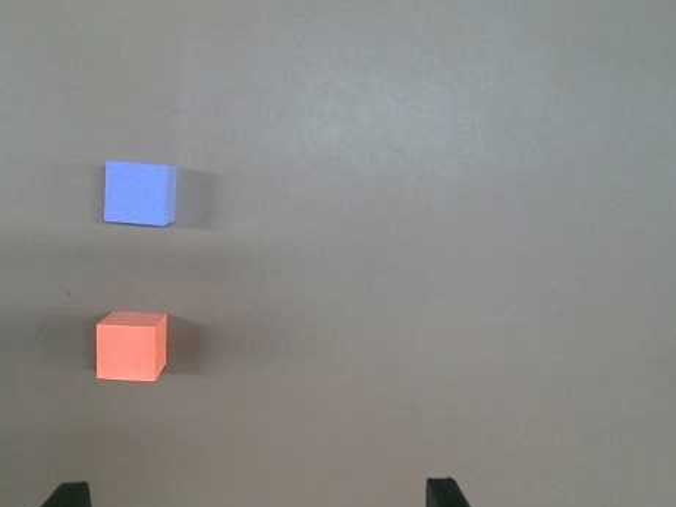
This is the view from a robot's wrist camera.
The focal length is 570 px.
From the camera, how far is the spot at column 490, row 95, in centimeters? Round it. 63 cm
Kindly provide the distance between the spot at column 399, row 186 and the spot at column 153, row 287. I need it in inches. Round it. 12 in
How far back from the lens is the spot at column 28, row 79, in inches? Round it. 23 in
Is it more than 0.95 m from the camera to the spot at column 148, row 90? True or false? False
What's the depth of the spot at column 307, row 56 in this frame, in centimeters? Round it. 60 cm
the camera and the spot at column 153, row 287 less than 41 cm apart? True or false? False
